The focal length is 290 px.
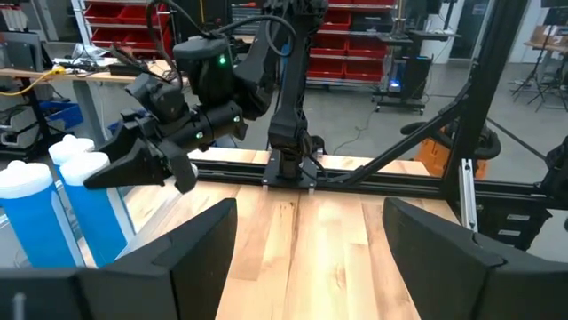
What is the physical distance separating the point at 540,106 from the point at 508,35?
4768mm

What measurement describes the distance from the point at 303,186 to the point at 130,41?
4.631 meters

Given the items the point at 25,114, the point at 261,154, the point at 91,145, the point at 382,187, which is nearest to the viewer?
the point at 91,145

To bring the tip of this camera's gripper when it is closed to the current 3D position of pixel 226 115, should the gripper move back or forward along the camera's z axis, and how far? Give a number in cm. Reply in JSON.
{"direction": "forward", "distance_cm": 27.7}

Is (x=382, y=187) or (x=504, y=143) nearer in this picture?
(x=382, y=187)

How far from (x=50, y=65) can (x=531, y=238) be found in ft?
9.362

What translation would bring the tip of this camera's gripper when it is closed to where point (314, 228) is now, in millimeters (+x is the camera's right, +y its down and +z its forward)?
(45, 108, 452)

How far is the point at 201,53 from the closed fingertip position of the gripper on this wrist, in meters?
0.288

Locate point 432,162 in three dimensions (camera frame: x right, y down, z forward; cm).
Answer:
(101.3, -0.3, 198.1)

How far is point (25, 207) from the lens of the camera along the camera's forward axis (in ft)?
0.989

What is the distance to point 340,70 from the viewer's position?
3.864 m

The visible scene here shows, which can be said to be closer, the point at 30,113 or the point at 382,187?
the point at 382,187

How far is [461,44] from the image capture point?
4.172 m

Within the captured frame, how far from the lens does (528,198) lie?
62.7 cm

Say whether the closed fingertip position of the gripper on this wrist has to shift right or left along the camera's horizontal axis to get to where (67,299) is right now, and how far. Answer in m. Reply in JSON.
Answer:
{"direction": "left", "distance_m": 0.037}

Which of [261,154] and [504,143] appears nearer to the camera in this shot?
[261,154]

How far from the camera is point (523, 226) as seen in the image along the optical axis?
644 mm

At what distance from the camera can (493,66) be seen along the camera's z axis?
50.2cm

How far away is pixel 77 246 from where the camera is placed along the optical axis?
1.182ft

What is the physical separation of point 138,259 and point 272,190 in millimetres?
611

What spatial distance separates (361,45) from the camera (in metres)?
3.672

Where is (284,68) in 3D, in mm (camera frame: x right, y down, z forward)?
(-4, -179, 551)

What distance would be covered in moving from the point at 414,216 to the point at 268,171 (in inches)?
24.46

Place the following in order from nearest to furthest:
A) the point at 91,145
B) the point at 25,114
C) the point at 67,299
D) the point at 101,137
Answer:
the point at 67,299 → the point at 91,145 → the point at 25,114 → the point at 101,137

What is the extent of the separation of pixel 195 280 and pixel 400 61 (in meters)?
4.033

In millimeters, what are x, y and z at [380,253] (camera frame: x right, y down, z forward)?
(166, 161, 506)

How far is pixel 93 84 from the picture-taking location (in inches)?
99.97
